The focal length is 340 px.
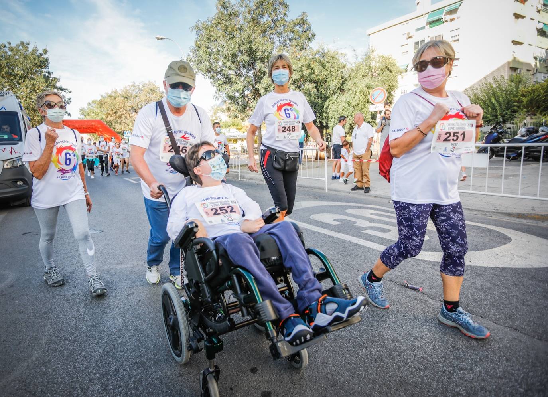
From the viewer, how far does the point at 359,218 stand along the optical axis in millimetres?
6223

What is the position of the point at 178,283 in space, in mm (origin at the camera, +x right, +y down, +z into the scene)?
(-990, 873, 3463)

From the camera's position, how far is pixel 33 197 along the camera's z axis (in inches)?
138

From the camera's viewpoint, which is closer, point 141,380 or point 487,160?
point 141,380

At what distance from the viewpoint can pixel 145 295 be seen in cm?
342

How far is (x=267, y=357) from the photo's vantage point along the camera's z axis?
237cm

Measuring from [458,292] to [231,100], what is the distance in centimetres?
1747

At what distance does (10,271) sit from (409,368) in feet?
15.6

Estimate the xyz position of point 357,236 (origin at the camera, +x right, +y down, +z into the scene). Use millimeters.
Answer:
(1272, 568, 5082)

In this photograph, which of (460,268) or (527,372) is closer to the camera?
(527,372)

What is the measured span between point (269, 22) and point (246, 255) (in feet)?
61.2

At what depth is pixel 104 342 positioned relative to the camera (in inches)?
103

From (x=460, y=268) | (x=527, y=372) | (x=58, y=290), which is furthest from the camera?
(x=58, y=290)

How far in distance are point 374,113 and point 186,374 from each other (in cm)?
2420

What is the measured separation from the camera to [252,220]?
241cm

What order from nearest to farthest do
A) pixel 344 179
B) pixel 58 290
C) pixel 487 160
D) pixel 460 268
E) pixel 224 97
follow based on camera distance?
1. pixel 460 268
2. pixel 58 290
3. pixel 487 160
4. pixel 344 179
5. pixel 224 97

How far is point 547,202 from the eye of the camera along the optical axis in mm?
6809

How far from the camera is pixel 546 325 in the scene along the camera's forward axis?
8.34 feet

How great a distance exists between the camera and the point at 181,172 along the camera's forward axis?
8.57ft

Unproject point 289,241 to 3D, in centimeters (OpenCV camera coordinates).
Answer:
(10, 27, 207)

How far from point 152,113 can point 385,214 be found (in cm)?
484

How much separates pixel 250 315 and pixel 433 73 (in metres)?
2.12
